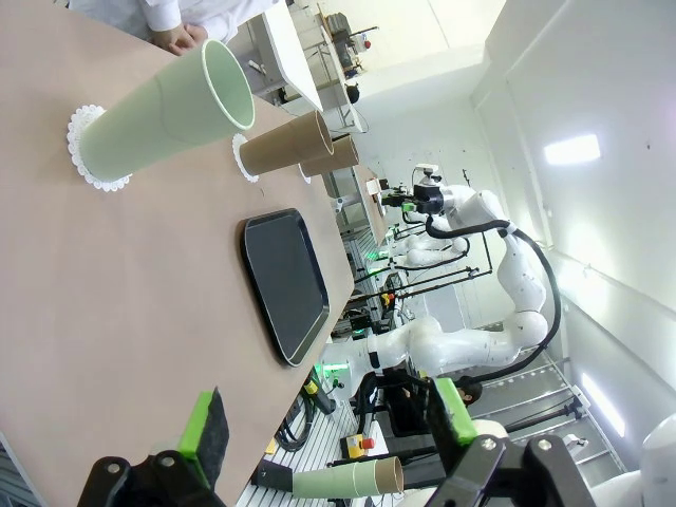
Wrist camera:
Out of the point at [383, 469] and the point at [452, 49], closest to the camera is the point at [383, 469].
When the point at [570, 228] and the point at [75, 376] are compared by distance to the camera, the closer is the point at [75, 376].
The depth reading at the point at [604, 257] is two hundred seventy-one centimetres.
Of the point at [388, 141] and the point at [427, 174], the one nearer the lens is the point at [427, 174].
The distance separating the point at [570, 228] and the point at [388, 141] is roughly two hundred seventy-five centimetres.
